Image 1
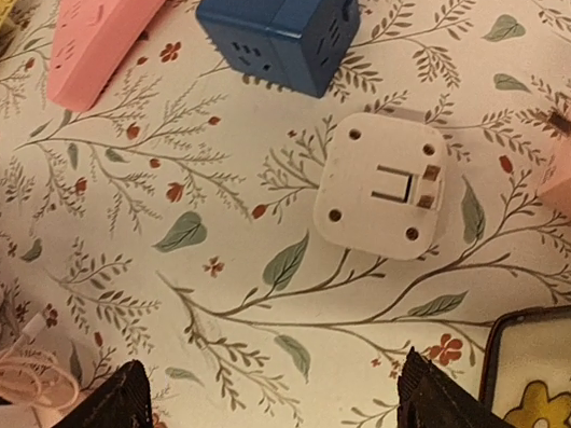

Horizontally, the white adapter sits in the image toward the right.
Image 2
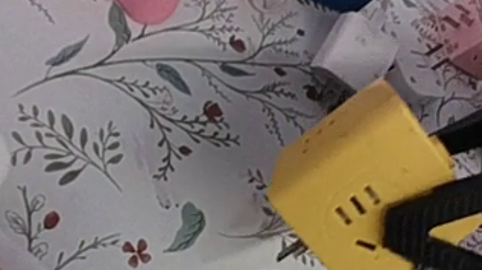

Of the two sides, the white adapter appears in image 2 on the right.
